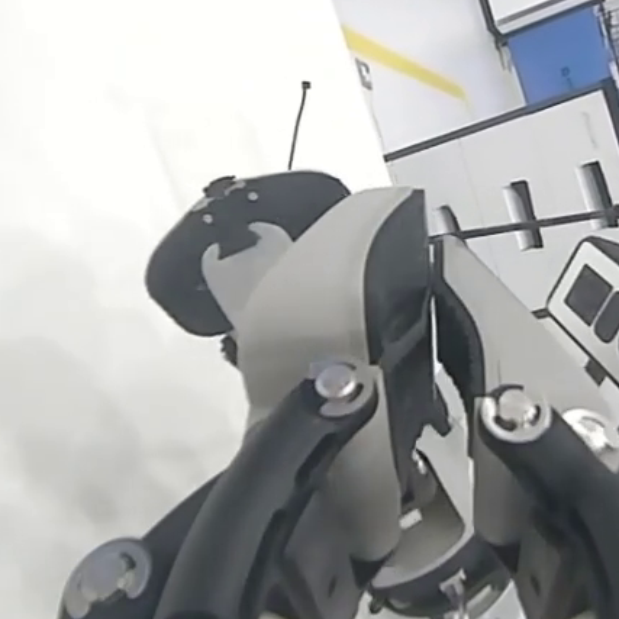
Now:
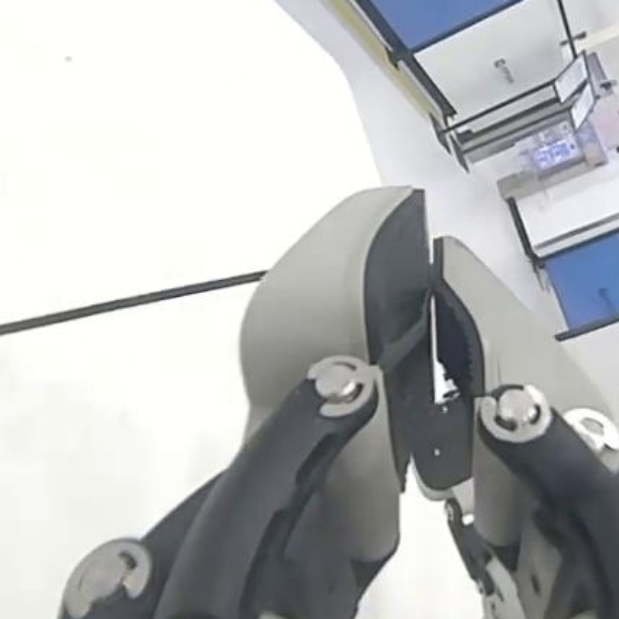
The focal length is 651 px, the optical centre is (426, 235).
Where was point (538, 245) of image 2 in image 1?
[502, 20]
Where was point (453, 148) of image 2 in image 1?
out of view
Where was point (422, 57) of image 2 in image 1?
out of view
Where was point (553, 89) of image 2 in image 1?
out of view
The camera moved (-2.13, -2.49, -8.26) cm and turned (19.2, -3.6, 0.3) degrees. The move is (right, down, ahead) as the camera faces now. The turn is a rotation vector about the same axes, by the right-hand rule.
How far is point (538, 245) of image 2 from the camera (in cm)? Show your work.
Same point in image 1: (502, 20)
Lens distortion: small
With the camera's turn undone = (502, 20) rotated by (-19.2, 3.6, -0.3) degrees = (539, 244)
Parallax in x = 539 - 538 = 1 px, too small to triangulate
Estimated depth ≈ 461.7 cm
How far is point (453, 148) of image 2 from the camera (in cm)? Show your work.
Same point in image 1: out of view, so can't triangulate
Estimated depth ≈ 384.7 cm
